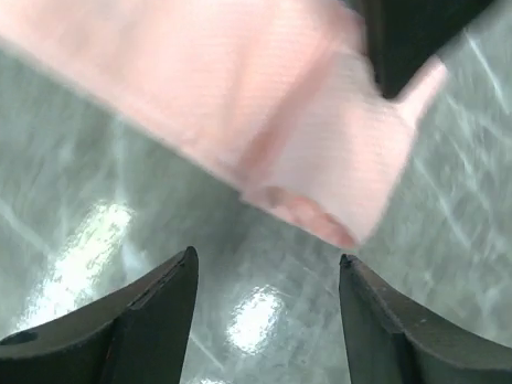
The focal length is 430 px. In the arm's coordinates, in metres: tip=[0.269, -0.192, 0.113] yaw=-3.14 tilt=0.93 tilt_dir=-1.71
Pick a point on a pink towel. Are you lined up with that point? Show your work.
Pink towel: at (213, 43)
Spot straight below the gripper: (242, 248)
Error right in the image: about -0.019 m
Error up in the image: about 0.116 m
Image right, in the arm's axes = (cos(yaw), sin(yaw)) = (cos(-3.14), sin(-3.14)) = (-1.000, -0.002)
Image up, in the arm's axes = (-sin(yaw), cos(yaw)) = (0.002, -1.000)
Move = error right * image right + error up * image up = -0.019 * (-1.000, -0.002) + 0.116 * (0.002, -1.000) = (0.019, -0.116) m
New position = tip + move = (0.269, -0.192) + (0.019, -0.116) = (0.288, -0.308) m
Distance to move = sqrt(0.019^2 + (-0.116)^2) = 0.118 m
Lined up (within 0.02 m)? 0.118 >= 0.02, so no
